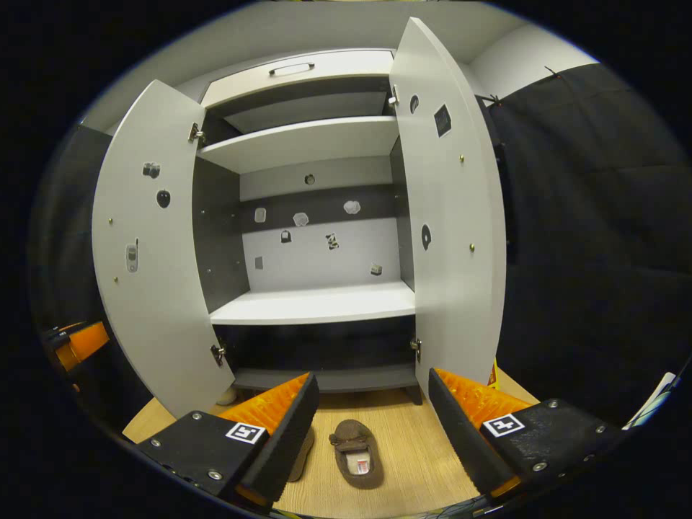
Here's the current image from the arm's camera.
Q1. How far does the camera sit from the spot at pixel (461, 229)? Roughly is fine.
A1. 22 cm

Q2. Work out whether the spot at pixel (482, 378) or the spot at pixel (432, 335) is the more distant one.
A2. the spot at pixel (432, 335)

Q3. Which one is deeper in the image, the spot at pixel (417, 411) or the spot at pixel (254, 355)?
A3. the spot at pixel (254, 355)

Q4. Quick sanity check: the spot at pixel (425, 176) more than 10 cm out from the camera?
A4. yes

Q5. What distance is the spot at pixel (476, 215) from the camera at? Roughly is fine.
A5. 19 cm

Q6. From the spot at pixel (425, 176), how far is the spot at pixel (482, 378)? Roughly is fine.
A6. 32 cm

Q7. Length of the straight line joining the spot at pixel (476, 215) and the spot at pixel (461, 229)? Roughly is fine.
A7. 4 cm

